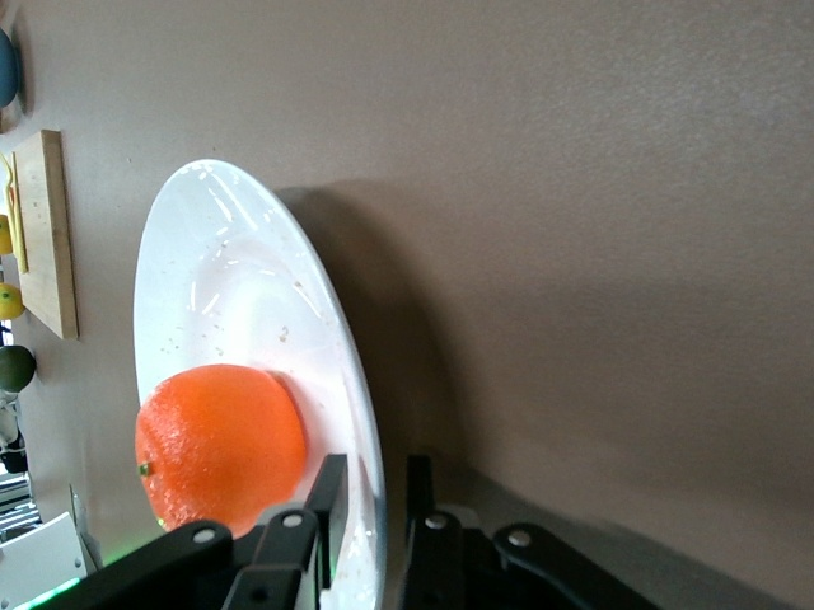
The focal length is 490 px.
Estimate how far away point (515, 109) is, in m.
0.14
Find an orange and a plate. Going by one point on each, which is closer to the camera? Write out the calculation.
Orange: at (219, 428), depth ≈ 18.4 cm
Plate: at (233, 285), depth ≈ 24.0 cm
Comparison: 18.4 < 24.0
Closer: orange
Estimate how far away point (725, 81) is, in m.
0.10
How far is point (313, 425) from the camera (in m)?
0.20
